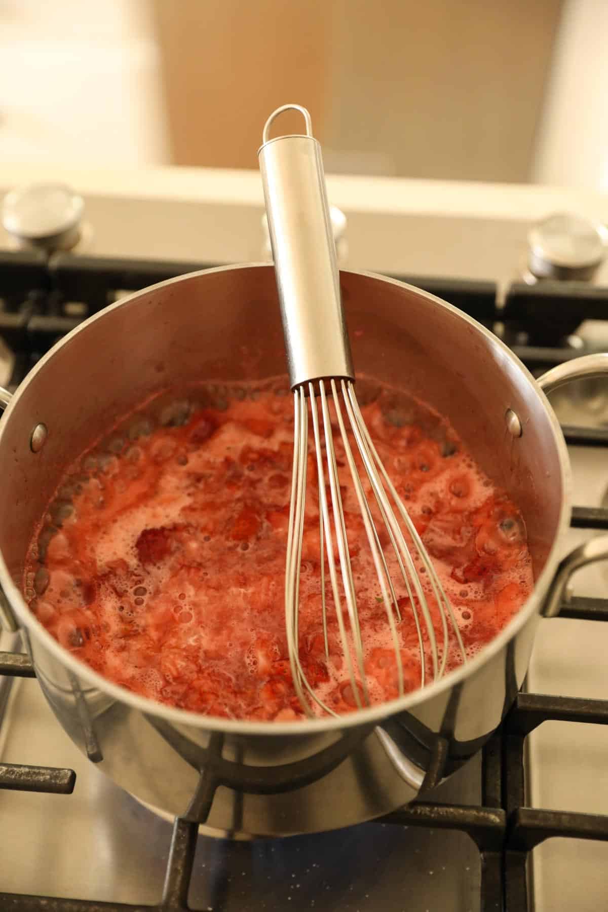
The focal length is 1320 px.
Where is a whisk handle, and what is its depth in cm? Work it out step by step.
Location: (304, 255)
Opposite edges: (286, 105), (321, 376)
Apparent span = sqrt((321 - 286)**2 + (376 - 105)**2) = 273 px
Actual span ~ 10.7 cm
Depth = focal length * actual span / apparent span = 1320 * 10.7 / 273 = 51.7 cm
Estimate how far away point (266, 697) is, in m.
0.530
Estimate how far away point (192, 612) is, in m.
0.566
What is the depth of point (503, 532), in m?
0.590
